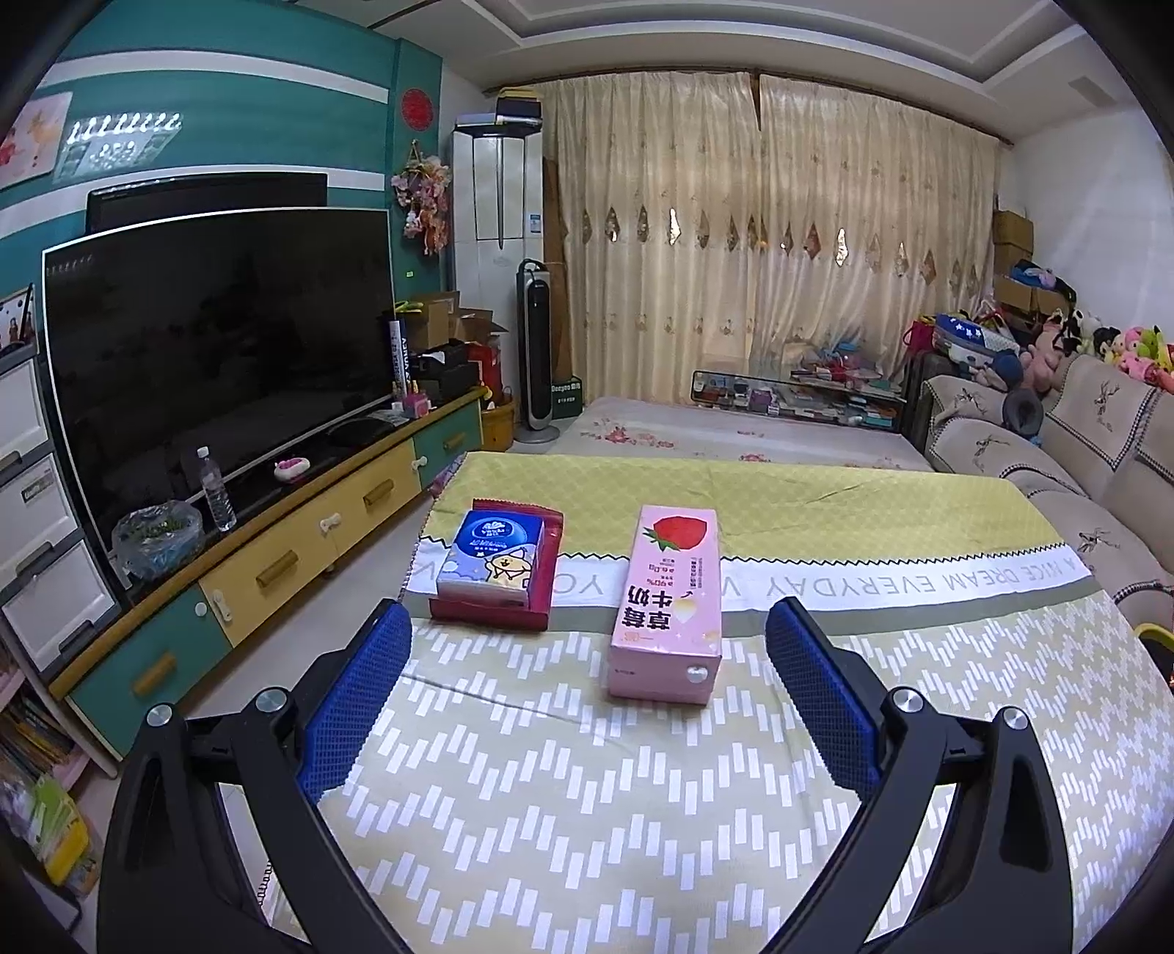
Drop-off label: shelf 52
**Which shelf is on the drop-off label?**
Shelf 52

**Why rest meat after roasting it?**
Resting helps the meat keep its juices when it is sliced.

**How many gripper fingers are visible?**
Two fingers

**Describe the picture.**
A gripper with blue pads reaches over a patterned cloth holding a pink carton, a blue pack and a dark red packet, in a living room with a large TV, curtains and a sofa.

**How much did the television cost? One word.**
Unknown

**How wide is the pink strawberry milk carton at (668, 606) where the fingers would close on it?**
4.9 centimeters

